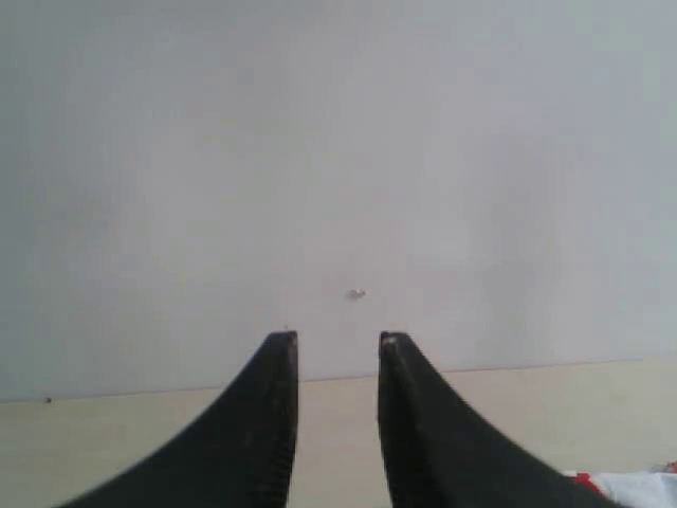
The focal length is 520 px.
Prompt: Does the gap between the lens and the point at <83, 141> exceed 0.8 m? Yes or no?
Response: No.

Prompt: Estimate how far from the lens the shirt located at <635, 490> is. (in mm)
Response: 468

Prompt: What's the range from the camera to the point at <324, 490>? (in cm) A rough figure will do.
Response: 52

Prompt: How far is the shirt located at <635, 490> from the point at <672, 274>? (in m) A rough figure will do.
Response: 0.38

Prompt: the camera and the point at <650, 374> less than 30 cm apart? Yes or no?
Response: No.

